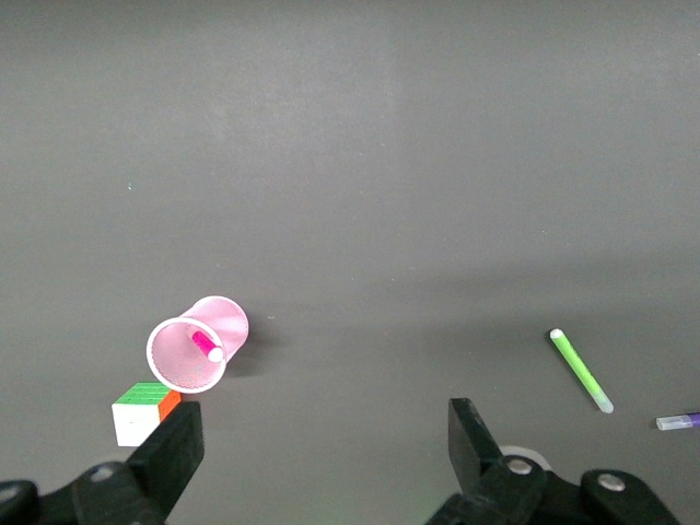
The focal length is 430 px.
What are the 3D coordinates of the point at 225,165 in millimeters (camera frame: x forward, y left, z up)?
(516, 156, 124)

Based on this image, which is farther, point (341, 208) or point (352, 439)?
point (352, 439)

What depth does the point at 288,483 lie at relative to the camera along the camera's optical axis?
0.608 m

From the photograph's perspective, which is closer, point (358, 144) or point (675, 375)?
point (358, 144)

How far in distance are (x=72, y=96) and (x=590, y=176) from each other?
0.624m

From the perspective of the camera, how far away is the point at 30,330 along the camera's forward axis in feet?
1.912

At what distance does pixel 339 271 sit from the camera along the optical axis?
1.754ft

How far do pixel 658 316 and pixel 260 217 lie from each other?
507 mm

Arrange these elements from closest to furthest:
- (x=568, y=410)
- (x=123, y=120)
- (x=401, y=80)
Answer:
1. (x=401, y=80)
2. (x=123, y=120)
3. (x=568, y=410)

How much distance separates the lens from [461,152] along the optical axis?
1.618 feet

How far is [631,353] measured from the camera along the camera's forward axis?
0.530m

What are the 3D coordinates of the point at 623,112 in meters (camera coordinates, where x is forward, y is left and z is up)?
(0.471, -0.303, 0.174)

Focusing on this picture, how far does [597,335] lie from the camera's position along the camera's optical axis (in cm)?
52.8

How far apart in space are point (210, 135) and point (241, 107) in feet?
0.164

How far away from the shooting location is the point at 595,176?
48.8 centimetres

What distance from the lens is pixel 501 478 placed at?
0.329ft

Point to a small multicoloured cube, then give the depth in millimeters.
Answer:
(144, 412), 539 millimeters

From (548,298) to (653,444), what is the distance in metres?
0.252
